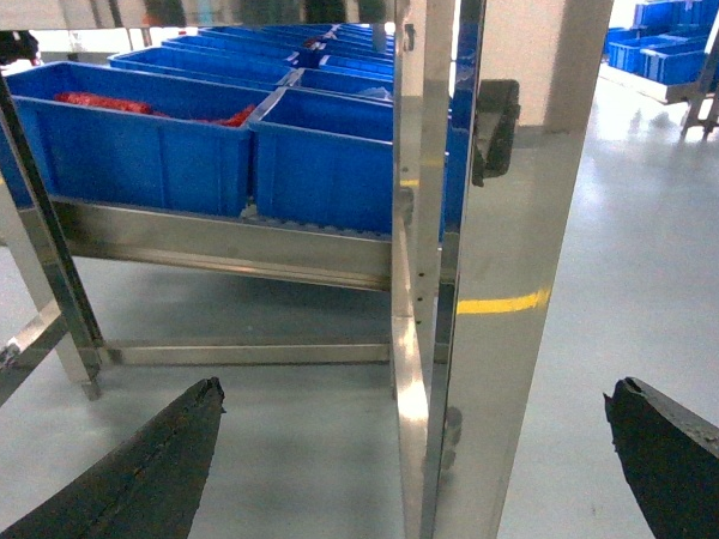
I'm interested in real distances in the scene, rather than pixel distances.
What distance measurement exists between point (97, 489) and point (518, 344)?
0.17 metres

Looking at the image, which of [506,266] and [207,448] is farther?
[506,266]

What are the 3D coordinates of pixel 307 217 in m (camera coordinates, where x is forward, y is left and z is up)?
(0.900, 0.098, 0.097)

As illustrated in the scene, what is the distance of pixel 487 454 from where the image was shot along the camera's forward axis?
233mm

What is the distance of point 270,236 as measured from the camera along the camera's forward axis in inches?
33.56

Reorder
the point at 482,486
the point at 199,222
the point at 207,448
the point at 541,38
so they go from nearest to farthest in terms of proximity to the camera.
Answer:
the point at 207,448, the point at 541,38, the point at 482,486, the point at 199,222

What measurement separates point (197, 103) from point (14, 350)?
2.143 ft

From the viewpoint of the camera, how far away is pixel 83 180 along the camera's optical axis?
0.86m

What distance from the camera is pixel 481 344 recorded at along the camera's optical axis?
0.20 meters

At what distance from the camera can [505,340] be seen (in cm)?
19.5

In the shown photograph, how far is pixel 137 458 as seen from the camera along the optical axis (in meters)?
0.08

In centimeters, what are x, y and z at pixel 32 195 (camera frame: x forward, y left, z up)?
(74.1, 50.1, 11.3)

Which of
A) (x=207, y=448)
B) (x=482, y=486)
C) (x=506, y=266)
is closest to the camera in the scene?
(x=207, y=448)

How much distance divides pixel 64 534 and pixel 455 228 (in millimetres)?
149

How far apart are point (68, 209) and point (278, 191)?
356 millimetres

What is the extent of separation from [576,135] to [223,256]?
2.580 ft

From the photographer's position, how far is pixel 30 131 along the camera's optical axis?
80.8cm

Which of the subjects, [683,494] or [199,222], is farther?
[199,222]

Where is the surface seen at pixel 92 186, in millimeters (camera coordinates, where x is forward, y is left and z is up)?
(867, 479, 150)

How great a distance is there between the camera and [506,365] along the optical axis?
0.662 feet

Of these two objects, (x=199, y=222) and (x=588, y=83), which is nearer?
(x=588, y=83)

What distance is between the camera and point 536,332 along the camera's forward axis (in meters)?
0.19
